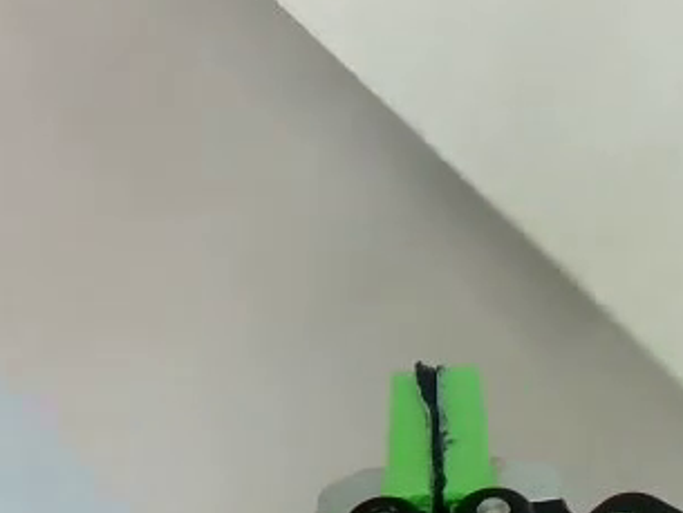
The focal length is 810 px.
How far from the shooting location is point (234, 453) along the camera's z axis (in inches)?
18.62

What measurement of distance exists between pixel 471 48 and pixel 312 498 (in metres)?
0.314

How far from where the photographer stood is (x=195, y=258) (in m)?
0.434

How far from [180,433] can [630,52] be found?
0.354 m

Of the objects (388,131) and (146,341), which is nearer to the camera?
(388,131)

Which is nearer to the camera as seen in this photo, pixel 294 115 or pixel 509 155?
pixel 509 155

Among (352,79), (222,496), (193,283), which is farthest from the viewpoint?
(222,496)

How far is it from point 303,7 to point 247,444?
0.293m

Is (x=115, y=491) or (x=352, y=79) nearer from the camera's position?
(x=352, y=79)

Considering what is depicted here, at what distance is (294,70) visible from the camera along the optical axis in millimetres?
383

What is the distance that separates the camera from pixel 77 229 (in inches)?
17.78

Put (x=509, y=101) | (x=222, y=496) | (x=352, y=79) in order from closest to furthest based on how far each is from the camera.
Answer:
(x=509, y=101)
(x=352, y=79)
(x=222, y=496)

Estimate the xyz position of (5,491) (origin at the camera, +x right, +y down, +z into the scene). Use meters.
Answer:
(-0.816, 0.581, 1.807)

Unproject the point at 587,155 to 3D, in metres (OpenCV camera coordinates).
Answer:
(0.076, -0.031, 0.241)

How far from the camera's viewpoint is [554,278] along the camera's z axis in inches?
14.99

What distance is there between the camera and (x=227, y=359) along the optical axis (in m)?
0.450

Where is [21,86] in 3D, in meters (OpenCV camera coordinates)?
(-0.184, -0.094, 0.432)

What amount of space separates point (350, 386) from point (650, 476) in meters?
0.169

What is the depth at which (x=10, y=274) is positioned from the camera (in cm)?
47.9

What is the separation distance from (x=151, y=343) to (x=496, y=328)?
0.199m

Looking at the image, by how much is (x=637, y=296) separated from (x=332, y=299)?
197 mm

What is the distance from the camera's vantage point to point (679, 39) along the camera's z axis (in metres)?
0.224

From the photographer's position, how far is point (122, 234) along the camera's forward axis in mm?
444
